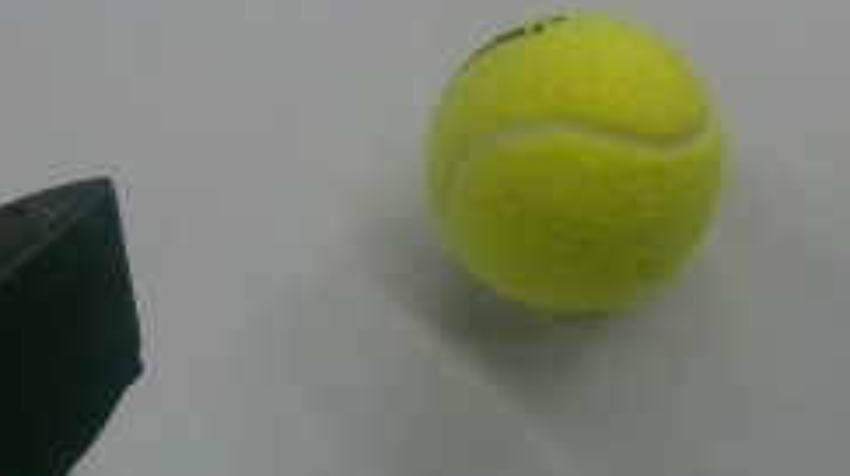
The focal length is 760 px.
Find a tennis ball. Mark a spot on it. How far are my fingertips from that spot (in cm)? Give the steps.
Where the fingertips would meet: at (513, 260), depth ≈ 11.2 cm
Tennis ball: at (575, 138), depth ≈ 14.4 cm
Forward = object depth - fingertip depth = 14.4 - 11.2 = 3.2 cm
Right of the fingertips ≈ 1.4 cm
Down from the fingertips ≈ -2.1 cm
Total distance = √(forward² + right² + down²) = √(3.2² + 1.4² + (-2.1)²) = 4.1 cm
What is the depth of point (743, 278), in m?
0.198
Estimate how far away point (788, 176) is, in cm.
21.5
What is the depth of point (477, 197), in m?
0.153
